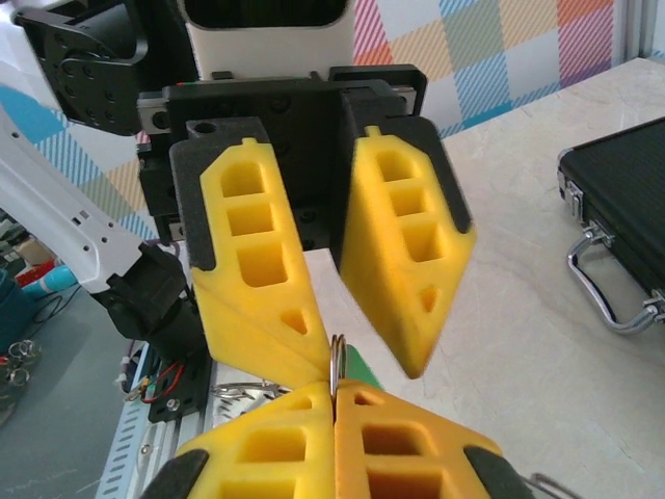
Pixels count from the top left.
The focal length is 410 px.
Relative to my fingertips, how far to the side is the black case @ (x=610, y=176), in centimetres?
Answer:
26.0 centimetres right
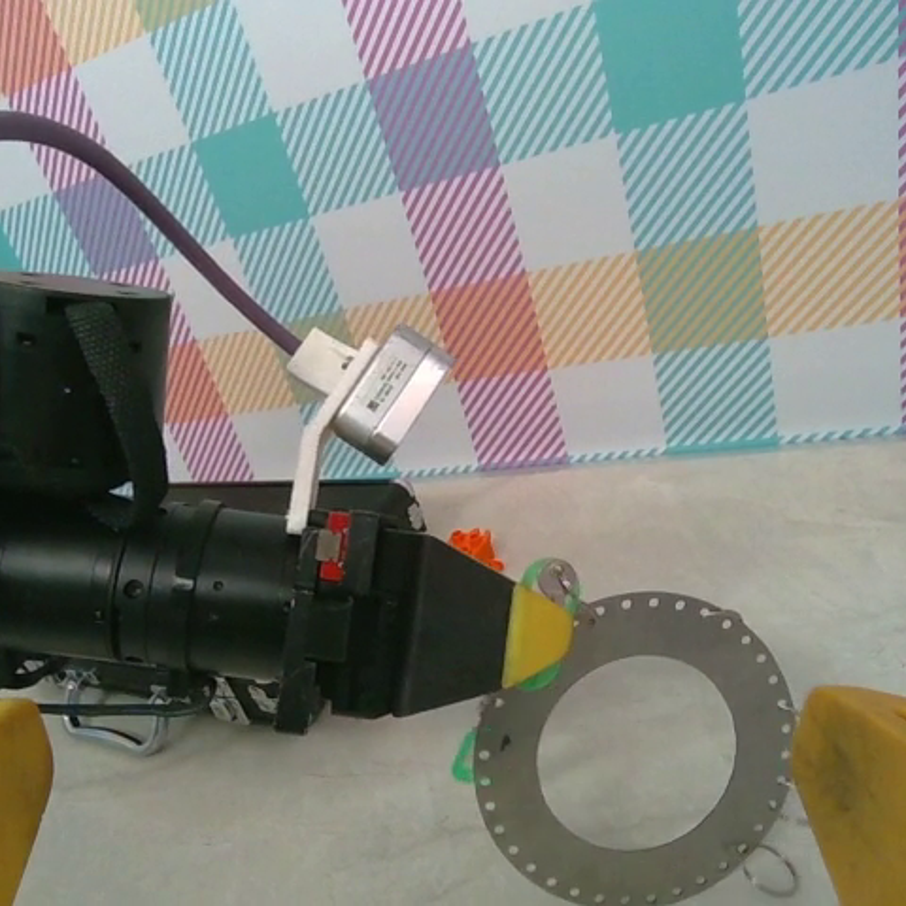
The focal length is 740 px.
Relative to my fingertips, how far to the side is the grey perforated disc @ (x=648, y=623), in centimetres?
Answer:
8.5 centimetres right
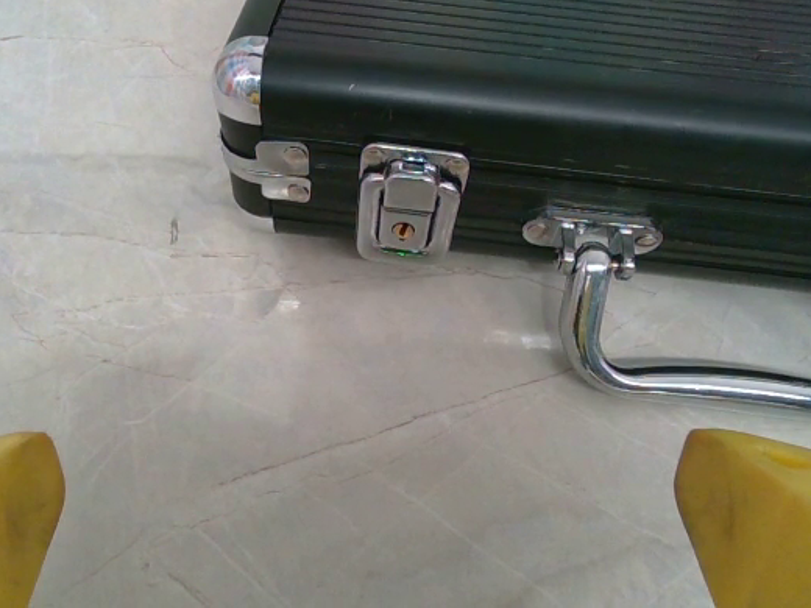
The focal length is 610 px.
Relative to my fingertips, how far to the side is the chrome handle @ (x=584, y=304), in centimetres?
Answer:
5.6 centimetres right
